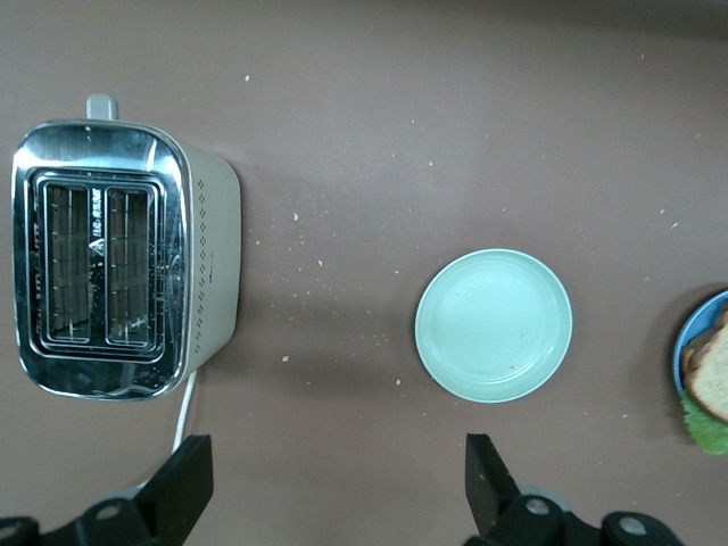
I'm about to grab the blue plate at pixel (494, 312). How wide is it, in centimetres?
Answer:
Approximately 19.9 centimetres.
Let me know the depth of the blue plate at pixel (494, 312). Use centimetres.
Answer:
I'd say 56.8 centimetres.
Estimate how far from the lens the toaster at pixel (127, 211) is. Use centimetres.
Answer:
39.8 centimetres from the camera.
